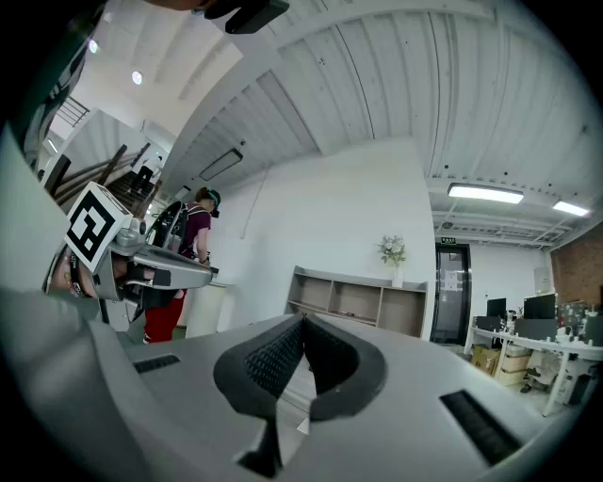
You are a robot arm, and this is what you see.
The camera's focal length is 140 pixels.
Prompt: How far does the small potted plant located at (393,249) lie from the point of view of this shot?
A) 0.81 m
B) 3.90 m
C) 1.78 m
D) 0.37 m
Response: A

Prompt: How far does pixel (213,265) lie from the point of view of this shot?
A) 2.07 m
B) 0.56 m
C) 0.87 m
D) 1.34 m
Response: A

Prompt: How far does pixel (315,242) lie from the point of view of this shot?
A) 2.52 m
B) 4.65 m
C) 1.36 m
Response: C

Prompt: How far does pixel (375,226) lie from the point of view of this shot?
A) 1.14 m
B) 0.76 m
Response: A

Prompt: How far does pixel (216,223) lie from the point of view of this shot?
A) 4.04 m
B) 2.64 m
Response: B

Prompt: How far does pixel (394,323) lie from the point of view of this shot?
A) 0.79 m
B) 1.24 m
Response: A

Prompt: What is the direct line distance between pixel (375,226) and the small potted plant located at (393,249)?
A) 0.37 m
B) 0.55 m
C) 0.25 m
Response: A

